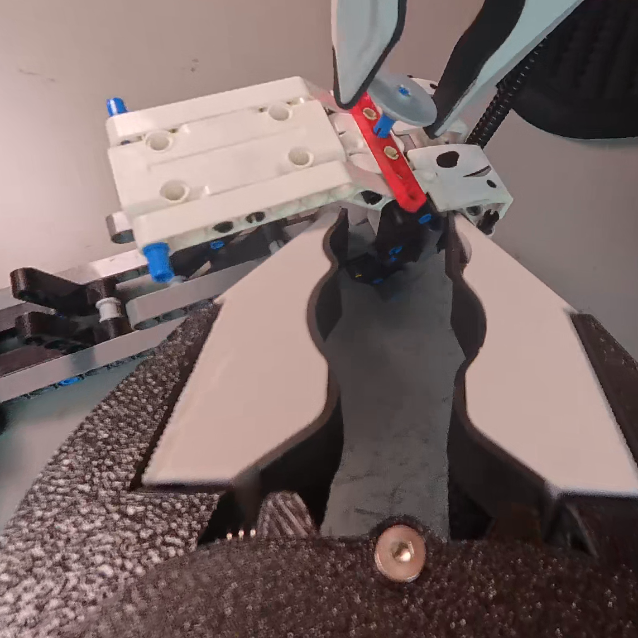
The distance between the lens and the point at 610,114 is 24 centimeters.
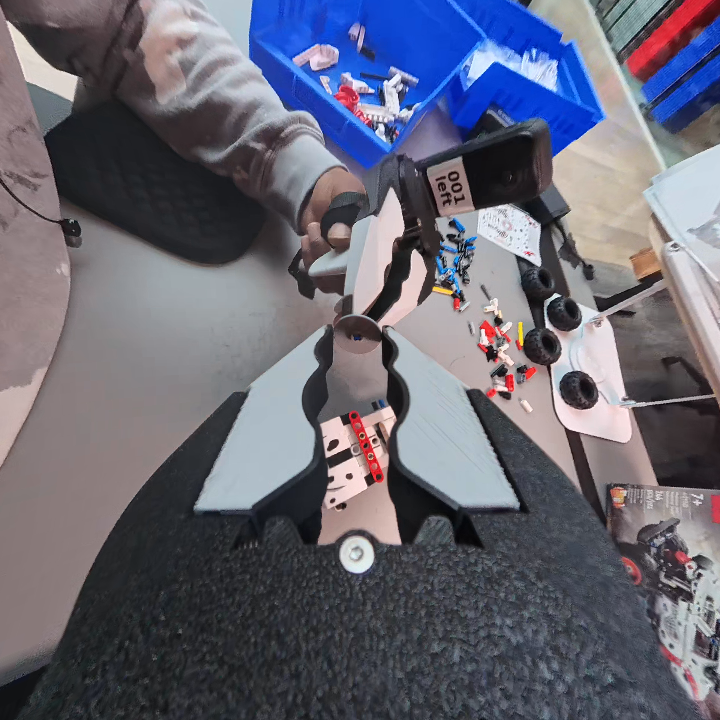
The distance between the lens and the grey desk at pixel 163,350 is 26 centimeters.
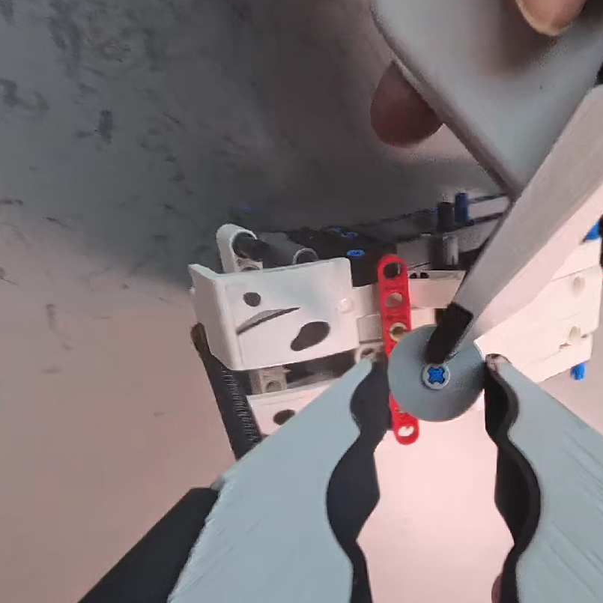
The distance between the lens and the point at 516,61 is 11 centimeters.
